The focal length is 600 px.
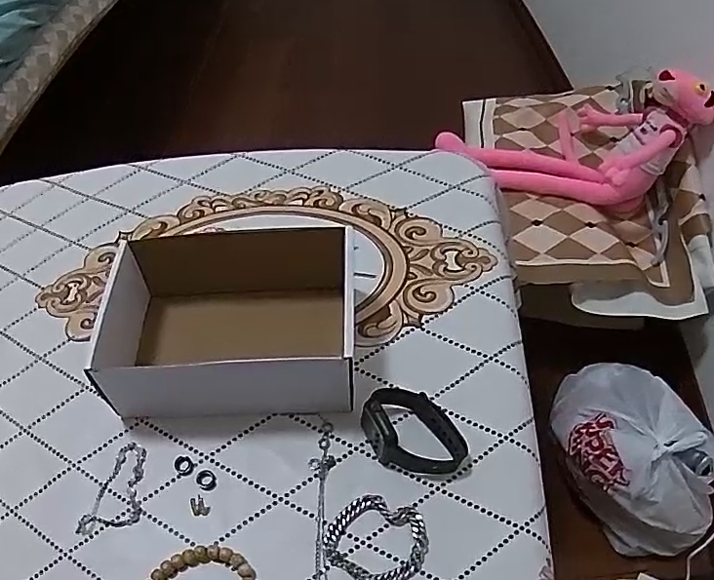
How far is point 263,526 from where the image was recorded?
379 mm

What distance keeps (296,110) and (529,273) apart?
88.9 cm

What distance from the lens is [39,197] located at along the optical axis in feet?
2.035

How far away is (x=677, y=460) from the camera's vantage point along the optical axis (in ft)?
2.271

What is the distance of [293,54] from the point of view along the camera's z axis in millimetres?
1715

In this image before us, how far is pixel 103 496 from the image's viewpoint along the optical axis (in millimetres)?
394

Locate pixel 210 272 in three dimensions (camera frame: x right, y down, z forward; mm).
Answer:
(-120, -18, 490)

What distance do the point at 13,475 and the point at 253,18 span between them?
1856 mm

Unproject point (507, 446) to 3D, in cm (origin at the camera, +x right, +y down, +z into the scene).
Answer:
(10.8, 11.1, 41.3)

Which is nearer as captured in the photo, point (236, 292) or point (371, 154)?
point (236, 292)

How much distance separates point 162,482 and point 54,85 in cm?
176.3

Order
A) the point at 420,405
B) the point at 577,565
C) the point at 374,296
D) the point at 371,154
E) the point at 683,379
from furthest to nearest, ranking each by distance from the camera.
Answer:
the point at 683,379 → the point at 577,565 → the point at 371,154 → the point at 374,296 → the point at 420,405

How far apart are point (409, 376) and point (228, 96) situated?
4.347ft

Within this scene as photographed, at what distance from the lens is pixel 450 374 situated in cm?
45.3

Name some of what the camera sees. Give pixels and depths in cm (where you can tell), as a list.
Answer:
- pink plush toy (629,177): 86.0 cm
- chunky silver bracelet (379,544)
- plastic bag (636,459): 68.2 cm
- thin silver chain (116,490)
- long silver chain (321,522)
- empty white cardboard box (231,328): 48.4 cm

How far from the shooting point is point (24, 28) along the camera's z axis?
2.801 ft

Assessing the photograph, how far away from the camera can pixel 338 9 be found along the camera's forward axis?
1.937 meters

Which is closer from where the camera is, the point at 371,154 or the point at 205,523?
the point at 205,523
